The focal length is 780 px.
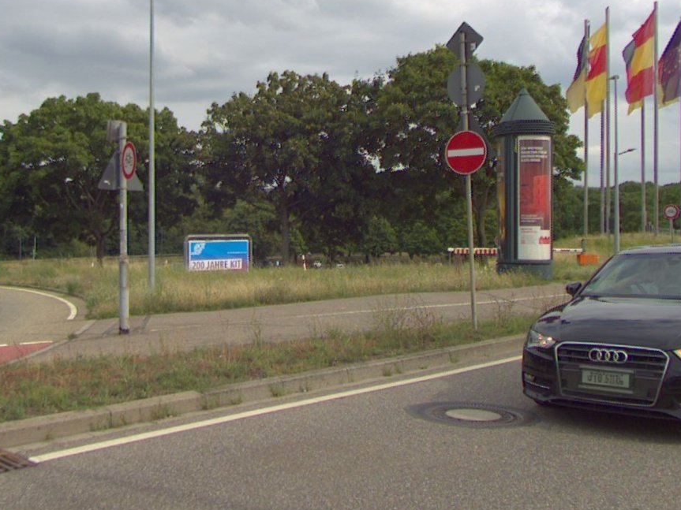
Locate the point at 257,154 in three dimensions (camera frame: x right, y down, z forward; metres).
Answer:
(-5.22, -6.02, 48.88)

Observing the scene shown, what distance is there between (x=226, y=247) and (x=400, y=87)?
38.4 meters

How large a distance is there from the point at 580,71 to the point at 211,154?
41.6 m

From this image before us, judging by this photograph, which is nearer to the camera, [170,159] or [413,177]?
[413,177]

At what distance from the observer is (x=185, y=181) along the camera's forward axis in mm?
50291

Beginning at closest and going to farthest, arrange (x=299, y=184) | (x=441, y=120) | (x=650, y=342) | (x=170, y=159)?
(x=650, y=342) → (x=441, y=120) → (x=299, y=184) → (x=170, y=159)

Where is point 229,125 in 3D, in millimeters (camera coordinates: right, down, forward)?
(-6878, -7732, 47999)

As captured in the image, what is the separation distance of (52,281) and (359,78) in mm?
28297

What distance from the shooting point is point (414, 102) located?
46.9 meters

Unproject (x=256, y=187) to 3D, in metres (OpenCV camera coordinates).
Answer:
(-5.39, -4.17, 49.81)

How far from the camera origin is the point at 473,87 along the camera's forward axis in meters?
43.7

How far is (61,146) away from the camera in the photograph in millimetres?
44589

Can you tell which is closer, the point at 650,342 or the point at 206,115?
the point at 650,342

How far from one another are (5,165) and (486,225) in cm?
2981

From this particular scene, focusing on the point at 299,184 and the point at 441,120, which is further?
the point at 299,184

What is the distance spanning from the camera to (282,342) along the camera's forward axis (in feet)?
32.8

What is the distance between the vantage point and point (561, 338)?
269 inches

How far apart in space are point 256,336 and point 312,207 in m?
42.4

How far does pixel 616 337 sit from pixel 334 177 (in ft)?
132

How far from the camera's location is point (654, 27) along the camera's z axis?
6899 cm

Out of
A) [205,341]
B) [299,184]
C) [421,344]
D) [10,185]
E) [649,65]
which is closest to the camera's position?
[421,344]

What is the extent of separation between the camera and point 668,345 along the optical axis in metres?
6.32

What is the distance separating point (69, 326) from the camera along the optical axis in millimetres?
13956
